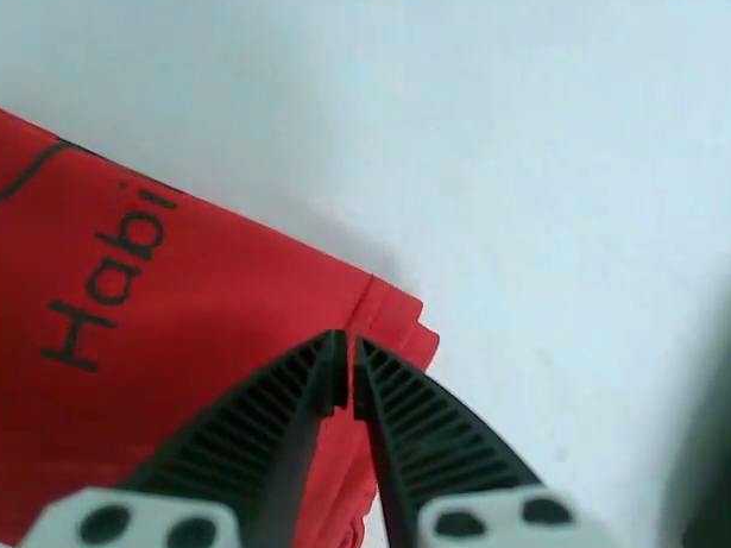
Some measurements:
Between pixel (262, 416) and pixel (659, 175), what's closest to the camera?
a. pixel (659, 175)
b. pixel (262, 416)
b. pixel (262, 416)
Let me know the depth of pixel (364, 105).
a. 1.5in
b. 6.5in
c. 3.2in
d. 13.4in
b. 6.5in
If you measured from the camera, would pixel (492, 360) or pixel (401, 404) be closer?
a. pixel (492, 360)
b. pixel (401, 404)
b. pixel (401, 404)
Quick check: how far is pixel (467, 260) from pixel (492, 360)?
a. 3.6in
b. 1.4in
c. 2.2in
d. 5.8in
b. 1.4in
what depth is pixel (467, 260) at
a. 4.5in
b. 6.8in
b. 6.8in
